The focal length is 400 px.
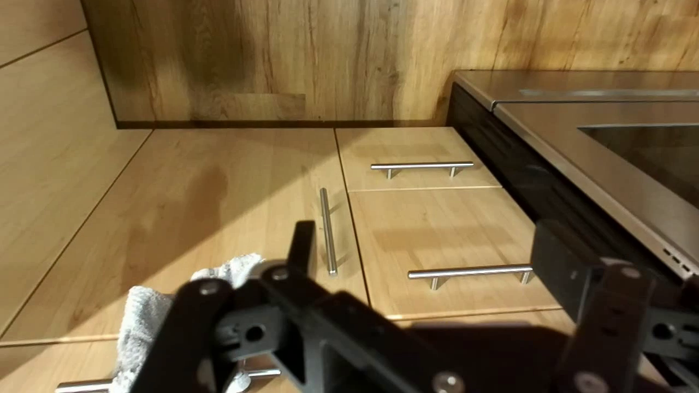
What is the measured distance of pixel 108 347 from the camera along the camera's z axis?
1.481ft

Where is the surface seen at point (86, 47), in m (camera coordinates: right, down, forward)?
(-0.563, -0.318, 0.851)

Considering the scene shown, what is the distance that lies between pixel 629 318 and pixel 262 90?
987 millimetres

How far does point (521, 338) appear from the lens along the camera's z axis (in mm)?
93

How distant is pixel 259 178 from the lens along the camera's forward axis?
0.774m

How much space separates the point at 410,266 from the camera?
22.60 inches

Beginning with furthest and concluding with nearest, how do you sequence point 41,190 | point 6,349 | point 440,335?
point 41,190 > point 6,349 > point 440,335

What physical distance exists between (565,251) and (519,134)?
639 mm

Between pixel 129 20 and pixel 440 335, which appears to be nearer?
pixel 440 335

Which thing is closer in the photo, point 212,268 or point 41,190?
point 212,268

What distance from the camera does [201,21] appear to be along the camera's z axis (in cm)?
89.4

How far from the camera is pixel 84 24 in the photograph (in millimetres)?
856

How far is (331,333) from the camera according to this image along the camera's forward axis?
3.40 inches

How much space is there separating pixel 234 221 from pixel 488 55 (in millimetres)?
756

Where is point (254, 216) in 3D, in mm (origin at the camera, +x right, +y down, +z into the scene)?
(-160, 32, 665)

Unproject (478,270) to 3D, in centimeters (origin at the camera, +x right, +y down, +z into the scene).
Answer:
(17.4, 10.0, 54.7)

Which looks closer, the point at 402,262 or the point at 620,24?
the point at 402,262

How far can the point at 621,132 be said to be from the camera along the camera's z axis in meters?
0.717

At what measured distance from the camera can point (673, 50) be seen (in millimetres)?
1061

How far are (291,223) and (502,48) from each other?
72.2 cm

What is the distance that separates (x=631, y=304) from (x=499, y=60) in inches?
41.13

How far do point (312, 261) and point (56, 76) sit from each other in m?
0.842

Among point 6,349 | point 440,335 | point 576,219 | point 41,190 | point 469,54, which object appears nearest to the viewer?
point 440,335
